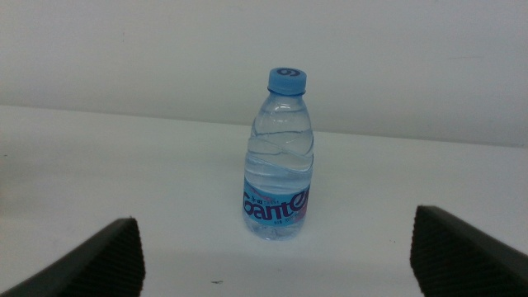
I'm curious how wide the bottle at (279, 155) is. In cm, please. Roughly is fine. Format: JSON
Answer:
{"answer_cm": 6}
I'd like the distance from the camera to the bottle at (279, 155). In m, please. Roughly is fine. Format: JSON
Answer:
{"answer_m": 0.33}
